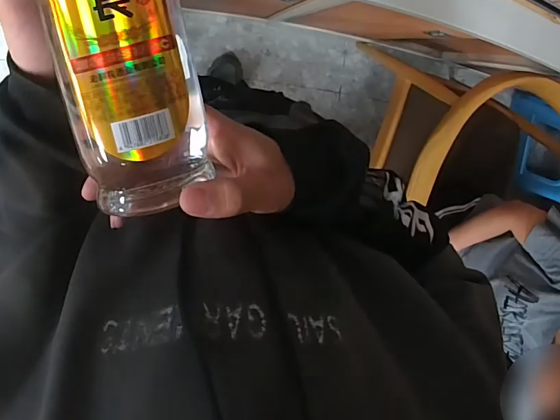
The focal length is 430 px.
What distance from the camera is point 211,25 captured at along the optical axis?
121.6 centimetres

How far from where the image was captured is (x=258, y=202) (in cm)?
24.2

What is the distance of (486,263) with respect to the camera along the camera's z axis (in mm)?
883

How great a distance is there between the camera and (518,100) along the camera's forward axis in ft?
4.944

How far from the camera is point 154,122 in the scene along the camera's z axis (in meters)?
0.196

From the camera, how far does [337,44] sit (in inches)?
52.20

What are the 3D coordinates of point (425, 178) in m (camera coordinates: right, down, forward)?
(0.283, -0.053, 0.779)

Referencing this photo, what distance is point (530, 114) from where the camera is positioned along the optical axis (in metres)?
1.425

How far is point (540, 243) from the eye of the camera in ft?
2.565

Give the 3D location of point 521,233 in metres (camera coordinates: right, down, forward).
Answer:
(0.543, 0.060, 0.822)

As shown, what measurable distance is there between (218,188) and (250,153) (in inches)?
1.64

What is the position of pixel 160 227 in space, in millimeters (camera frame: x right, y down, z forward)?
(-76, 11, 262)

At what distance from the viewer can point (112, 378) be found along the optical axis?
0.180 meters
